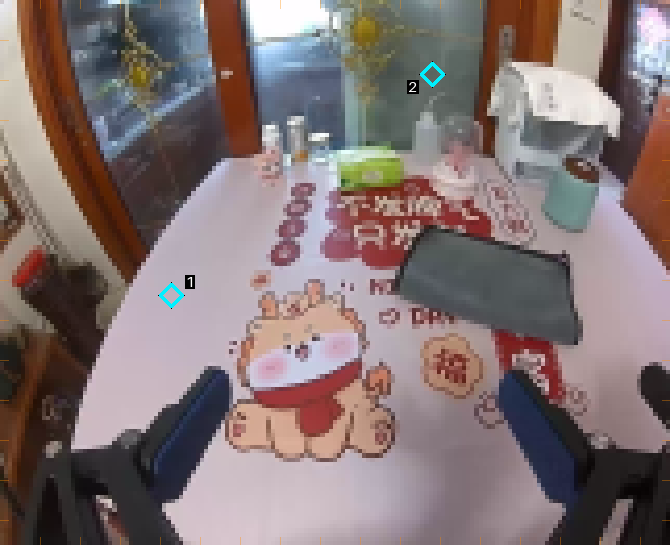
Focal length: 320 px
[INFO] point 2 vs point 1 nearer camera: Point 1
